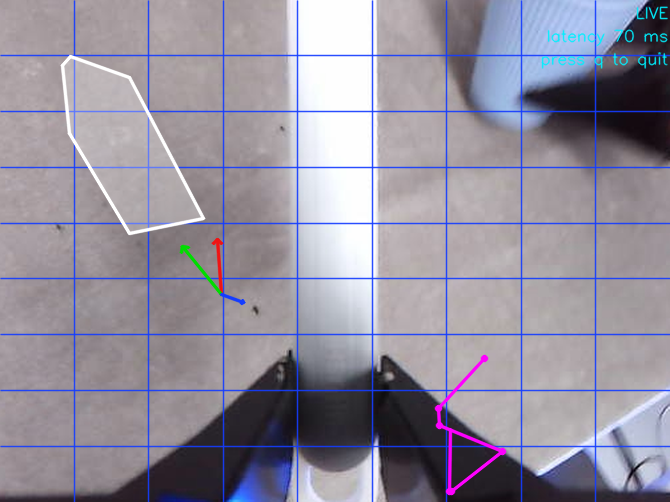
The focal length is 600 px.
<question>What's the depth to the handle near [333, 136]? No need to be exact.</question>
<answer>Approximately 4in.</answer>
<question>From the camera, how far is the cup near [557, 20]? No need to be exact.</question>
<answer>About 12in.</answer>
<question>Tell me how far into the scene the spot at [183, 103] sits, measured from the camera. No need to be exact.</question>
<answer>The spot at [183, 103] sits about 15in away.</answer>
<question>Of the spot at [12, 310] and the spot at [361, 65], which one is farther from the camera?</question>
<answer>I think the spot at [12, 310].</answer>
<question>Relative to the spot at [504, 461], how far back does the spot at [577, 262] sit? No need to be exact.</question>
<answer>Around 12in, I think.</answer>
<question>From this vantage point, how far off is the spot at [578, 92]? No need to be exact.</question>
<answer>About 14in from the camera.</answer>
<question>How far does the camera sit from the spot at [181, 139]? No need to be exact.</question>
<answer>Roughly 15in.</answer>
